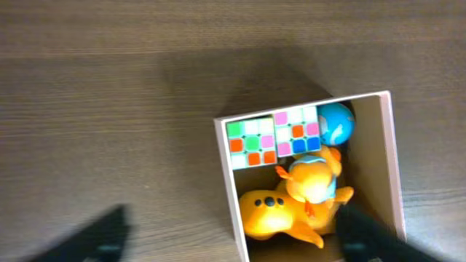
In a selfie-style mirrored version of this photo, is the blue ball on the left side?
yes
Sliding the blue ball straight sideways out of the frame, which way is the longer trip, left or right?
left
